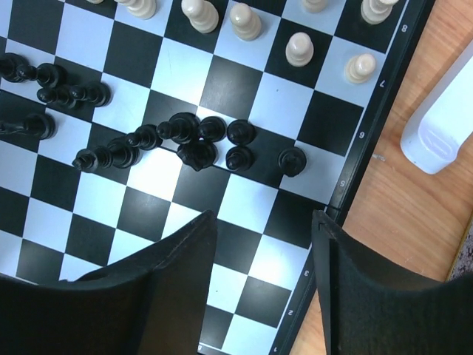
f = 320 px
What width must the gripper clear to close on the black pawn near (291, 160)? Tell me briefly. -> Just about 16 millimeters.
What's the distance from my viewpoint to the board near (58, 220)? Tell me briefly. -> About 216 millimeters from the camera.
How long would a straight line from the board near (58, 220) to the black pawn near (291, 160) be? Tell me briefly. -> Best guess: 165 millimeters.
